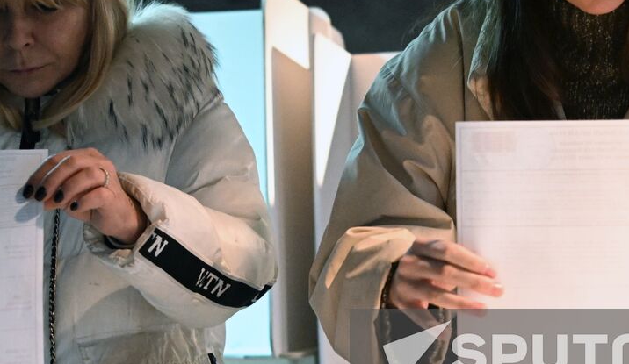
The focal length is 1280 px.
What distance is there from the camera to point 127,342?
1.73 m

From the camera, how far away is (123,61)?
5.98 ft

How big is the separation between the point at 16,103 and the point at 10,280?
597 mm

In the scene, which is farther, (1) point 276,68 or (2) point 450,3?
(1) point 276,68

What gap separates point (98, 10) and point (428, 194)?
0.59m

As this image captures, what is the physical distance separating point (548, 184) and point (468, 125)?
0.09m

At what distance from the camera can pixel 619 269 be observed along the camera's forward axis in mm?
1166

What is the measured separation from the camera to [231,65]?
11.6 ft

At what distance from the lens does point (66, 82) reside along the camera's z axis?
6.02 feet

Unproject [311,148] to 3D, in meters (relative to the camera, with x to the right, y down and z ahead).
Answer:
(-0.01, -0.08, 2.92)

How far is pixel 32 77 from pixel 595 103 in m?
0.77

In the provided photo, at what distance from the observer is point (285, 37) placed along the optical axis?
294 centimetres

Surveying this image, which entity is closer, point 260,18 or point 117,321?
point 117,321

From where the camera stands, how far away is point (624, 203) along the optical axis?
117cm

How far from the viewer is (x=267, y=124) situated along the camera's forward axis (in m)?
2.66

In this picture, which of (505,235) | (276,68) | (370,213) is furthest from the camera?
(276,68)

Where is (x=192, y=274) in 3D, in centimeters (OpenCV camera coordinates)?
(-15, 12, 159)

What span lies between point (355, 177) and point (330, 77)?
59.3 inches

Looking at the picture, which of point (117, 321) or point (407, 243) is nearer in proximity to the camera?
point (407, 243)

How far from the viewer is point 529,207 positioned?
117cm

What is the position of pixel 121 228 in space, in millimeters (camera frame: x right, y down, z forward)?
(-232, 56, 1538)

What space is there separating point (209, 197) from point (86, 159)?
311mm

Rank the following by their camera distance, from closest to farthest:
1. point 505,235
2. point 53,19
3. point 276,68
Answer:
1. point 505,235
2. point 53,19
3. point 276,68
